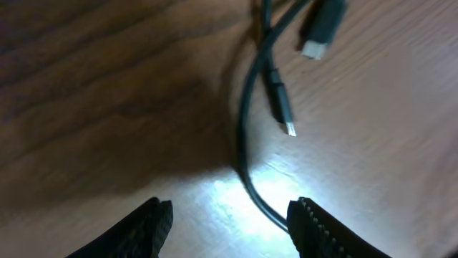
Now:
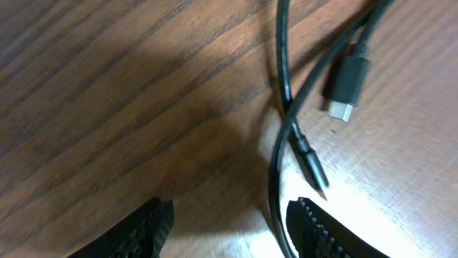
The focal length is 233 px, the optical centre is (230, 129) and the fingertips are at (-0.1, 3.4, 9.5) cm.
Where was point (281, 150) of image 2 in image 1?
[253, 82]
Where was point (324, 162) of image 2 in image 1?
[291, 100]
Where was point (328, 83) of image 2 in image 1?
[306, 24]
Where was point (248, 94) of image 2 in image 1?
[229, 20]
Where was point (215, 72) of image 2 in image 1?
out of view
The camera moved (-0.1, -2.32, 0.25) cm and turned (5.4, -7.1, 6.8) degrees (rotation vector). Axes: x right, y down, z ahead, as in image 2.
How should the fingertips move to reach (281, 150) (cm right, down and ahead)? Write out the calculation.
Same point in image 1: (253, 82)
Lens distortion: small
Corrected for the turn = (253, 82) rotated by (-5.4, 7.1, -6.8) degrees = (278, 100)
Shift in y = 100 − 150 = -50 px
Pixels from centre = 100 − 129 = -29 px
Depth = (focal length × move down − pixels from centre × move ahead) ÷ shift = (233 × (-2.32) − (-29) × 0.25) ÷ (-50) = (-540.56 − (-7.25)) ÷ (-50) = -533.31 ÷ (-50) = 10.7 cm
Right of the camera = (x − centre x) × depth ÷ focal length = (281 − 230) × 10.7 ÷ 233 = 2.3 cm
Down from the camera = (y − centre y) × depth ÷ focal length = (150 − 129) × 10.7 ÷ 233 = 1.0 cm
From the fingertips = (right, down, depth) − fingertips = (2.3, 1.0, 10.7) − (-0.1, 3.4, 9.5) = (2.4, -2.4, 1.2) cm
Between the fingers? no
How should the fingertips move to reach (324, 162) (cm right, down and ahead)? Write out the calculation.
Same point in image 1: (291, 100)
Lens distortion: small
Corrected for the turn = (291, 100) rotated by (-5.4, 7.1, -6.8) degrees = (320, 112)
Shift in y = 112 − 162 = -50 px
Pixels from centre = 112 − 129 = -17 px
Depth = (focal length × move down − pixels from centre × move ahead) ÷ shift = (233 × (-2.32) − (-17) × 0.25) ÷ (-50) = (-540.56 − (-4.25)) ÷ (-50) = -536.31 ÷ (-50) = 10.7 cm
Right of the camera = (x − centre x) × depth ÷ focal length = (324 − 230) × 10.7 ÷ 233 = 4.3 cm
Down from the camera = (y − centre y) × depth ÷ focal length = (162 − 129) × 10.7 ÷ 233 = 1.5 cm
From the fingertips = (right, down, depth) − fingertips = (4.3, 1.5, 10.7) − (-0.1, 3.4, 9.5) = (4.4, -1.9, 1.2) cm
Between the fingers? no
